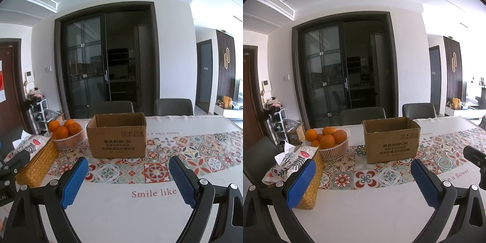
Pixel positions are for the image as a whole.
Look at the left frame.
Find the true width of the cardboard box located at (118, 136). A rough figure will do. Tell me briefly.
The cardboard box located at (118, 136) measures 23 centimetres across.

How far back from the lens is the cardboard box located at (118, 136)? A rough figure will do. Tell me briefly.
The z-distance from the camera to the cardboard box located at (118, 136) is 44 centimetres.

